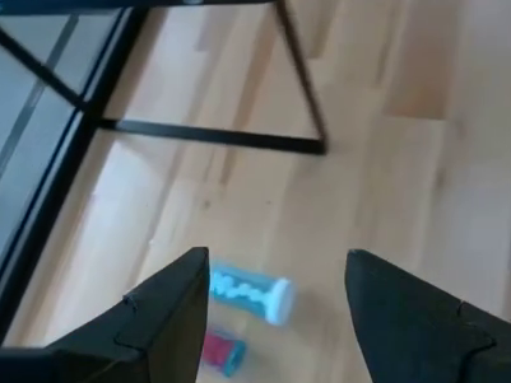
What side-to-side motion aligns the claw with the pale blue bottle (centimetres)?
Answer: 0.7 cm to the left
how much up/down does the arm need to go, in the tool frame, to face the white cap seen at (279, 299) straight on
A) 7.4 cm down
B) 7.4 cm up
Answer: A
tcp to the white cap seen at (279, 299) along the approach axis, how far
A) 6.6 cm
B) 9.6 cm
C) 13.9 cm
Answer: B
